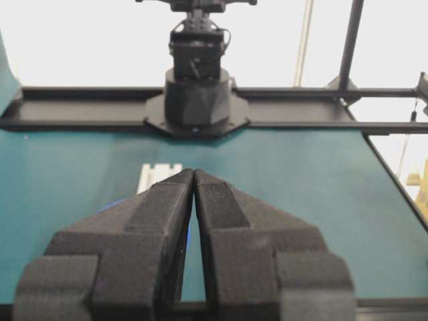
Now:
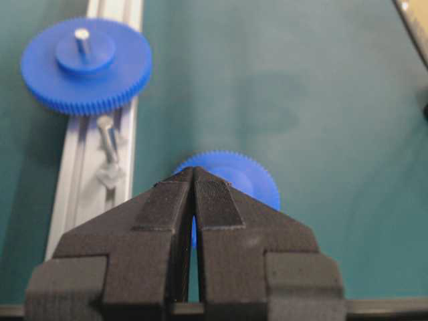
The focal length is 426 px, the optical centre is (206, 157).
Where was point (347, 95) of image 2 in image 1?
[360, 260]
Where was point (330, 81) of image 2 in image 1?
[344, 248]
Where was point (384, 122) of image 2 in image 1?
[397, 283]
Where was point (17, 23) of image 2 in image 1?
[75, 201]
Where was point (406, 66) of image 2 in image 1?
[412, 235]
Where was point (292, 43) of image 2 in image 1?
[307, 216]
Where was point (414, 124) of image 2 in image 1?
[426, 285]
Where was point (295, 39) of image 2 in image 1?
[310, 213]
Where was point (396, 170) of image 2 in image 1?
out of view
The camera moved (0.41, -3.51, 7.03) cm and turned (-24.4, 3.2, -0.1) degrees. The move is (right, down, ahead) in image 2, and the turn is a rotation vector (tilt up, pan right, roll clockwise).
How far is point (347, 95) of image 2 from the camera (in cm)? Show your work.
In image 1: (360, 260)
Lens distortion: small
Corrected for the turn = (360, 260) rotated by (24.4, -3.2, 0.1) degrees = (332, 76)
Parallax in y = 76 − 95 = -19 px
Pixels from centre = 76 − 157 = -81 px
Depth = (focal length × move down − pixels from centre × move ahead) / parallax = (426 × (-3.51) − (-81) × 7.03) / (-19) = (-1495.26 − (-569.43)) / (-19) = -925.83 / (-19) = 48.7 cm
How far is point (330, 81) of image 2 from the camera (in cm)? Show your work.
In image 1: (344, 248)
Lens distortion: small
Corrected for the turn = (344, 248) rotated by (24.4, -3.2, 0.1) degrees = (318, 64)
Parallax in y = 64 − 81 = -17 px
Pixels from centre = 64 − 157 = -93 px
Depth = (focal length × move down − pixels from centre × move ahead) / parallax = (426 × (-3.51) − (-93) × 7.03) / (-17) = (-1495.26 − (-653.79)) / (-17) = -841.47 / (-17) = 49.5 cm
